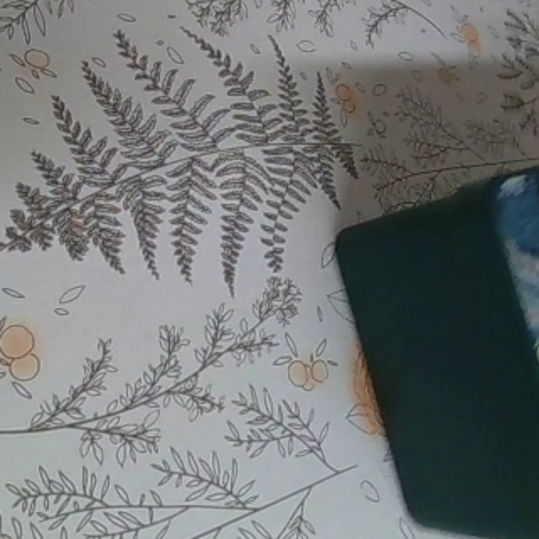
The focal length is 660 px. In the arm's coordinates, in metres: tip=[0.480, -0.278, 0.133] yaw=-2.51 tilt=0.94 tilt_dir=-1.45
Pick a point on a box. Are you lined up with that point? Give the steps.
Box: at (460, 357)
Where the gripper would land if lowered straight down: (2, 440)
Error right in the picture ≈ 0.139 m
Error up in the picture ≈ 0.024 m
Picture right, in the arm's axes = (cos(yaw), sin(yaw)) = (cos(-2.51), sin(-2.51)) = (-0.807, -0.590)
Picture up, in the arm's axes = (-sin(yaw), cos(yaw)) = (0.590, -0.807)
Move = error right * picture right + error up * picture up = 0.139 * (-0.807, -0.590) + 0.024 * (0.590, -0.807) = (-0.098, -0.101) m
Target = tip + move = (0.480, -0.278) + (-0.098, -0.101) = (0.382, -0.379) m
Distance to move = sqrt((-0.098)^2 + (-0.101)^2) = 0.141 m
Lined up (within 0.02 m)? 0.141 >= 0.02, so no
